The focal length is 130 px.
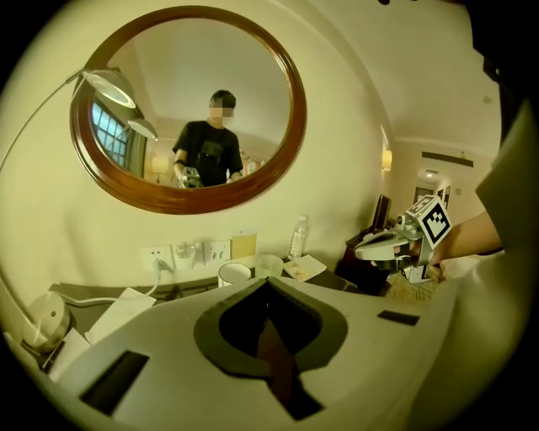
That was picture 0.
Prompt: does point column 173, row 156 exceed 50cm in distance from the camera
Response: No.

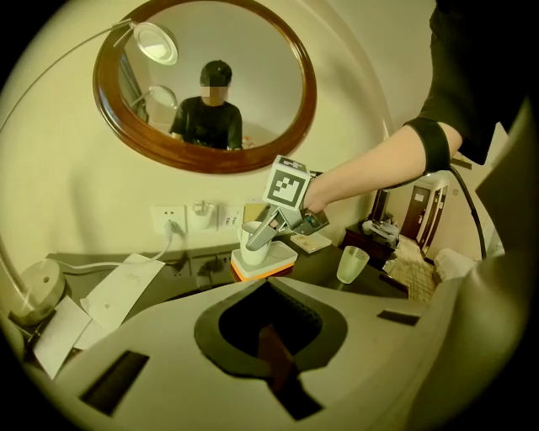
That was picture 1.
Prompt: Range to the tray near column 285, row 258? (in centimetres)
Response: Around 35.6cm.

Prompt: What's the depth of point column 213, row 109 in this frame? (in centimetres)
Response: I'd say 28.6cm.

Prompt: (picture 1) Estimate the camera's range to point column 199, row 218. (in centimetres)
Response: The depth is 31.0cm.

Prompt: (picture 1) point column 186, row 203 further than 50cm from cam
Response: No.

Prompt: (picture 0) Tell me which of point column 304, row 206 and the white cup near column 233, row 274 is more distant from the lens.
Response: Point column 304, row 206 is farther.

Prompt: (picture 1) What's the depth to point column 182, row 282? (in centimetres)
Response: 24.1cm from the camera.

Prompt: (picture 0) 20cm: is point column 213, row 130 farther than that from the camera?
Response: Yes.

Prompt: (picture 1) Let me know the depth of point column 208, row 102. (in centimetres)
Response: 27.1cm, roughly.

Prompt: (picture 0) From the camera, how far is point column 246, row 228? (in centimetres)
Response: About 45.1cm.

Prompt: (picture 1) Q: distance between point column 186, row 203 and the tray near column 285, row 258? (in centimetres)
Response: 32.7cm or so.

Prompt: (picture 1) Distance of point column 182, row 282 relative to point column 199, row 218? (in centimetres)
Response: The distance is about 16.4cm.

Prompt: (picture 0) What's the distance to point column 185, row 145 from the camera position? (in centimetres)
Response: It's 28.0cm away.

